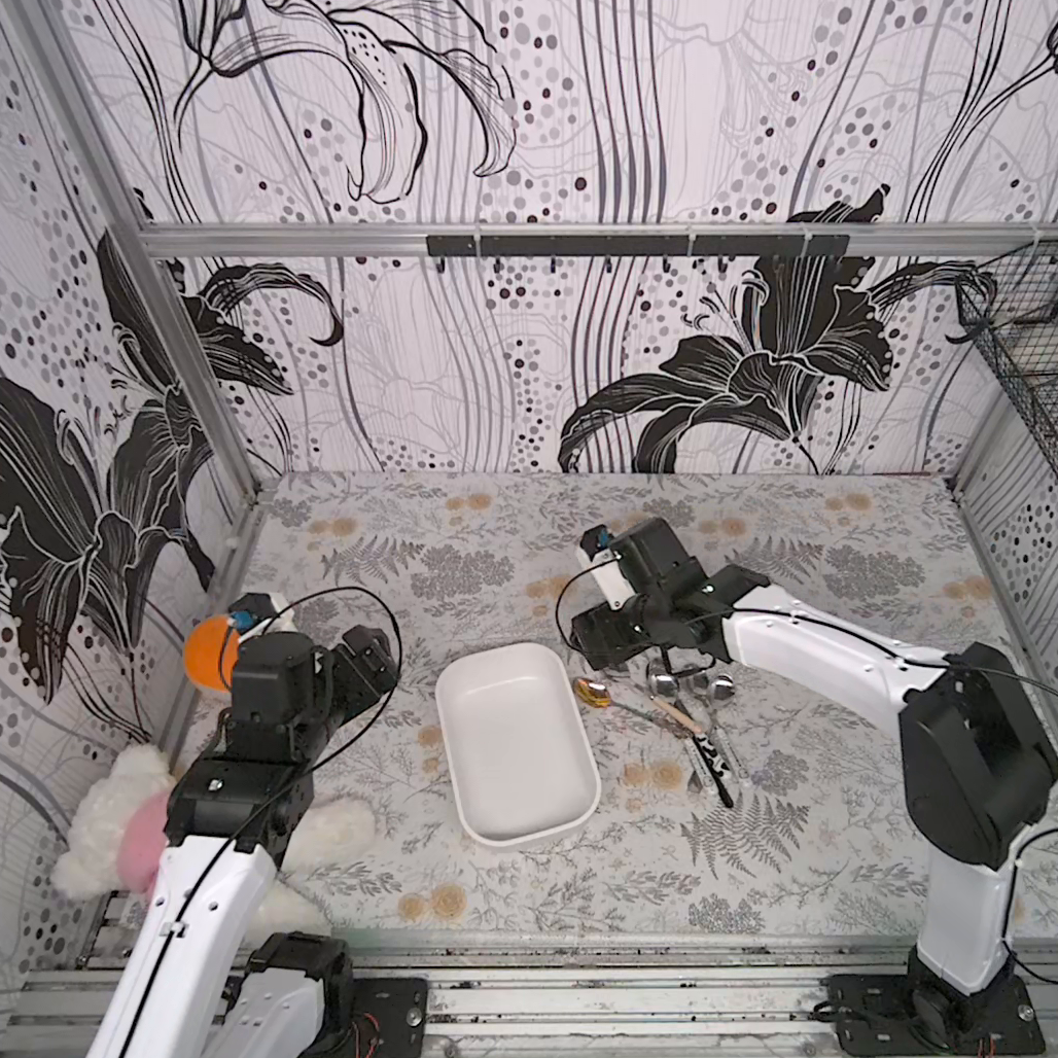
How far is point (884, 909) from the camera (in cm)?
81.8
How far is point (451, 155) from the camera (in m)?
0.879
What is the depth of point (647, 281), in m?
1.013
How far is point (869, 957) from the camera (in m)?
0.806
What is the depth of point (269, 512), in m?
1.215
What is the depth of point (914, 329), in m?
1.071
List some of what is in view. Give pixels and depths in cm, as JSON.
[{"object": "white rectangular storage box", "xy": [520, 745], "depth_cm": 94.0}, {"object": "black bar on rail", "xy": [438, 246], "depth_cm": 92.5}, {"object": "white pink plush toy", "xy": [124, 824], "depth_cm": 77.8}]
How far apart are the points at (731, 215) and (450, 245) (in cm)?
35.4
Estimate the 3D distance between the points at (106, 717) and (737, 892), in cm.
76.8
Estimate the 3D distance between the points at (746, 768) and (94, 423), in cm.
87.6
